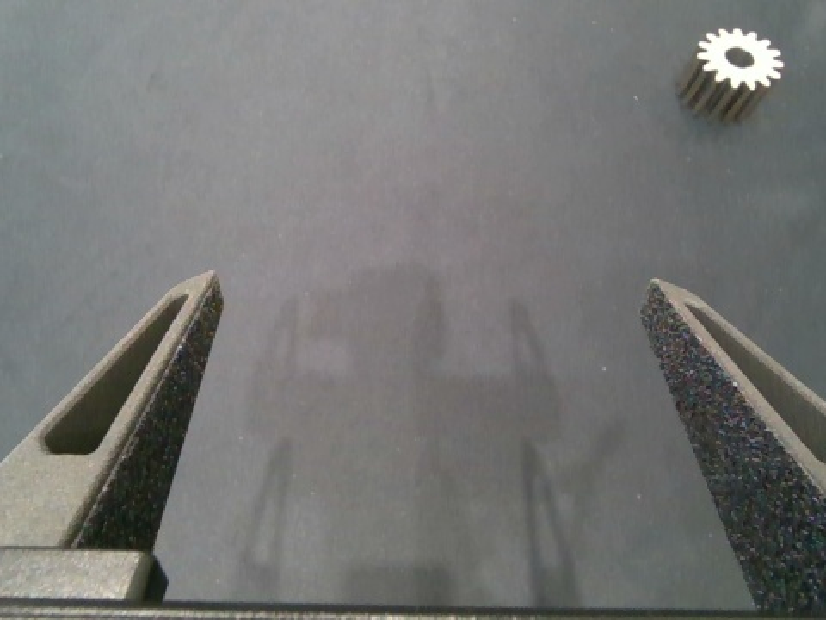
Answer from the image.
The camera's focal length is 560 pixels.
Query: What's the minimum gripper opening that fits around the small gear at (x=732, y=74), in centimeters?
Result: Best guess: 3.9 centimeters.
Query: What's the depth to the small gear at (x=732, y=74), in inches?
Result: 11.1 inches from the camera.
